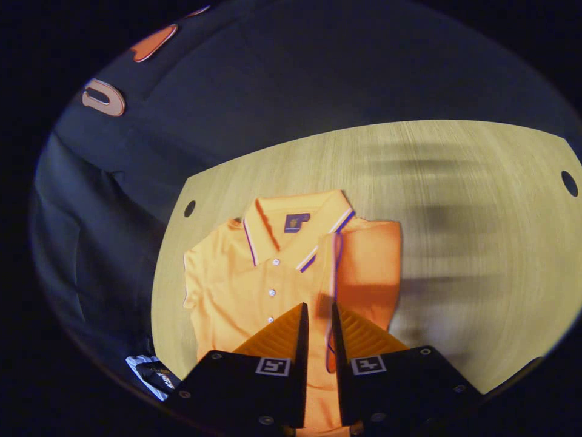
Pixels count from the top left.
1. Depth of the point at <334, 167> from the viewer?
11.0 in.
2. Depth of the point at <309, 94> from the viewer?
9.2 in.
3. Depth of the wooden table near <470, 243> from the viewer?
5.5 in.
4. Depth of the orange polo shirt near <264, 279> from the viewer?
9.6 in.
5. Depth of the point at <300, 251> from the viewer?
9.3 in.
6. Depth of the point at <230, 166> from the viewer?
17.5 in.
